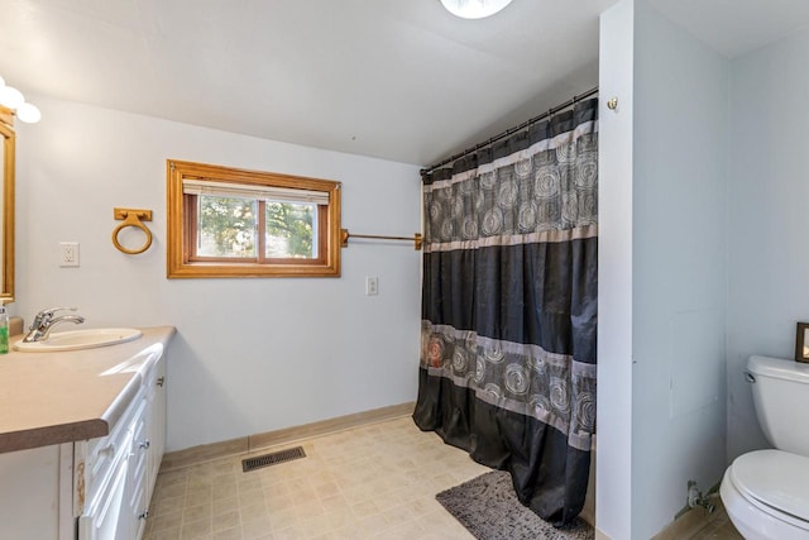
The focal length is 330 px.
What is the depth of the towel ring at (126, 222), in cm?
181.1
